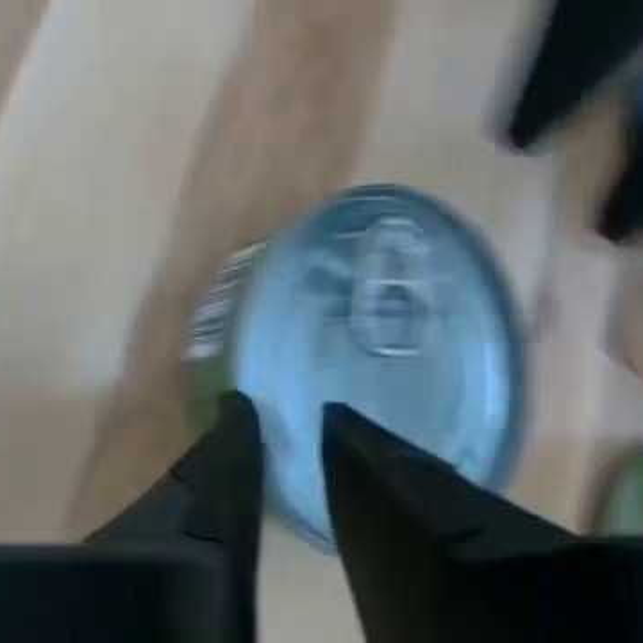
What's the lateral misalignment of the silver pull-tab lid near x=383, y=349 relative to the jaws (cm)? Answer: Right by 2.1 cm.
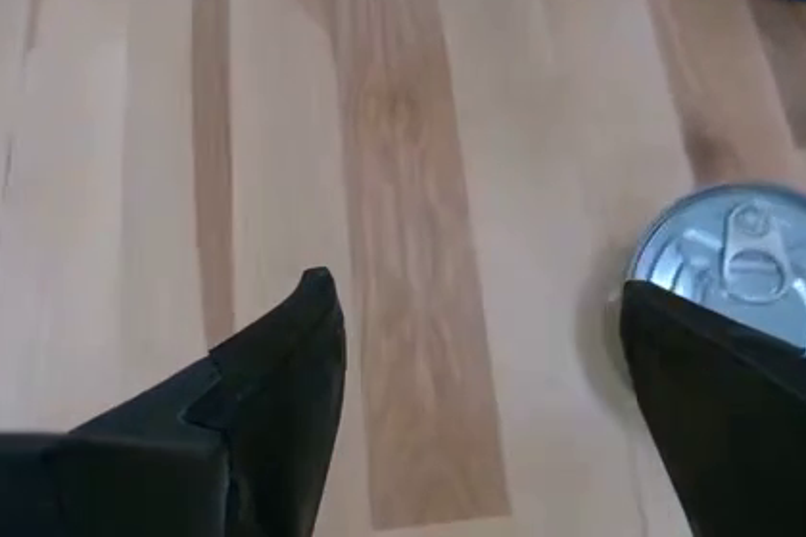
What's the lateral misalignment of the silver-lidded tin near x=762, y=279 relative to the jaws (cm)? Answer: Right by 9.5 cm.
